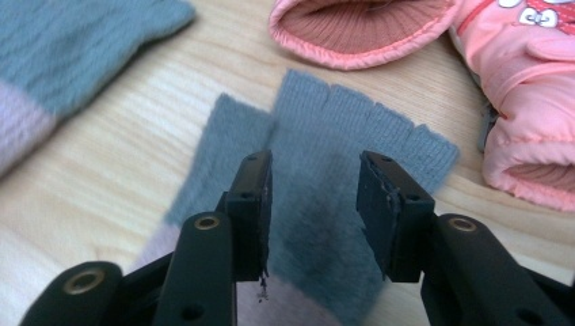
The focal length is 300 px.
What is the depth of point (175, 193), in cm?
13.8
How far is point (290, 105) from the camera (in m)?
0.128
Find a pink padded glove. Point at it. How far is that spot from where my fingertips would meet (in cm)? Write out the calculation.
Where the fingertips would meet: at (310, 179), depth ≈ 11.2 cm
Pink padded glove: at (347, 34), depth ≈ 16.1 cm
Forward = object depth − fingertip depth = 16.1 − 11.2 = 4.9 cm
Right of the fingertips ≈ 2.5 cm
Down from the fingertips ≈ -7.7 cm
Total distance = √(forward² + right² + down²) = √(4.9² + 2.5² + (-7.7)²) = 9.5 cm
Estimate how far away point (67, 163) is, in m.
0.144
